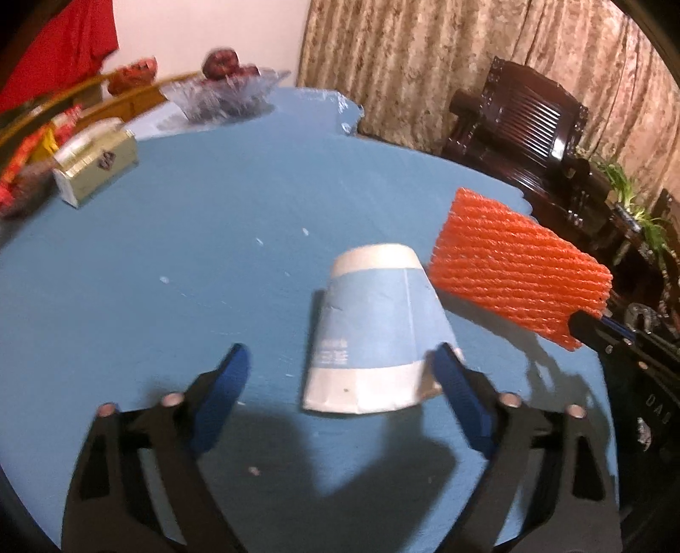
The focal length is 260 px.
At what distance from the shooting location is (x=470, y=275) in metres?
0.145

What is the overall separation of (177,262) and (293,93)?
69.6cm

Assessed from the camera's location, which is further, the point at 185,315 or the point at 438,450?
the point at 185,315

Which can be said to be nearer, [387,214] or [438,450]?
[438,450]

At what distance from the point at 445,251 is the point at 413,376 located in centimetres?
8.0

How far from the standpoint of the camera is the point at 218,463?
3.47 inches

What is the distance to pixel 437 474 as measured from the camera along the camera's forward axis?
9.7 cm

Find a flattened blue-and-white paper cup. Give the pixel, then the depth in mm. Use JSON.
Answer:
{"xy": [374, 328], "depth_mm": 109}

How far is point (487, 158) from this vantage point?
1006mm

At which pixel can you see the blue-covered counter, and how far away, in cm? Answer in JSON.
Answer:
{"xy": [213, 255], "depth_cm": 17.0}

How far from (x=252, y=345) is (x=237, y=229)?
0.100 meters

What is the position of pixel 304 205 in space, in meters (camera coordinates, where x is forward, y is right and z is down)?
(0.222, -0.033, -0.065)

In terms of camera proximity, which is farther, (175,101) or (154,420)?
(175,101)

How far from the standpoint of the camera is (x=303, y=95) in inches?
24.06

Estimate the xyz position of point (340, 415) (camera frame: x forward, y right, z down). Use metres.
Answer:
(0.115, -0.001, 0.066)

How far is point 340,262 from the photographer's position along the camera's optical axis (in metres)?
0.131

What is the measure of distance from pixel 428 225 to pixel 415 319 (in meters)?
0.146

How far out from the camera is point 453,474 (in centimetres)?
9.7

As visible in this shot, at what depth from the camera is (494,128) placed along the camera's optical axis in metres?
1.209
